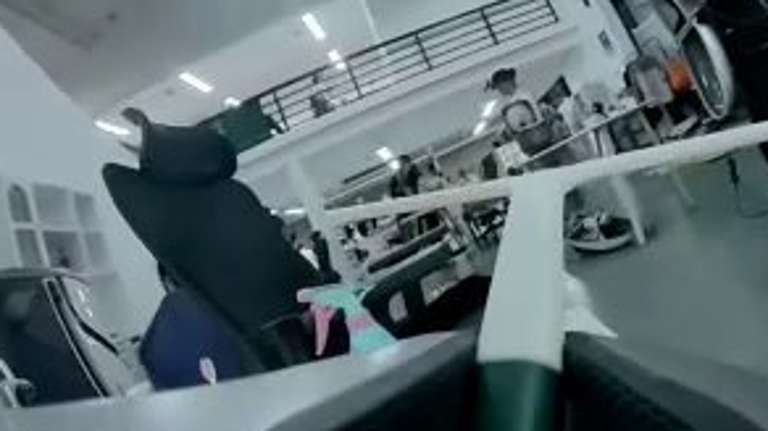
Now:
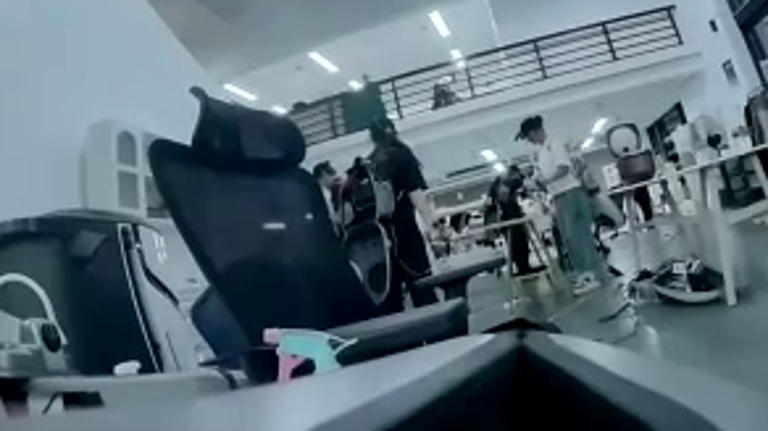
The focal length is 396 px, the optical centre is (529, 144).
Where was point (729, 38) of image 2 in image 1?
[602, 10]
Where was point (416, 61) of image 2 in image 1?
[295, 69]
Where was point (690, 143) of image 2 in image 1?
[577, 112]
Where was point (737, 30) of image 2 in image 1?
[608, 2]
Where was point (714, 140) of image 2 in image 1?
[597, 107]
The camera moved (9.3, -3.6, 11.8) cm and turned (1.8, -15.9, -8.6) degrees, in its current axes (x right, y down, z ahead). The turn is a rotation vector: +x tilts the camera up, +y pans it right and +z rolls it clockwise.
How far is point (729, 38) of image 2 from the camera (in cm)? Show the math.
Same point in image 1: (602, 10)
Lens distortion: too large to triangulate
Depth ≈ 516.9 cm
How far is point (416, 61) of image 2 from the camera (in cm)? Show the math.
Same point in image 1: (295, 69)
Lens distortion: too large to triangulate
Depth ≈ 675.4 cm
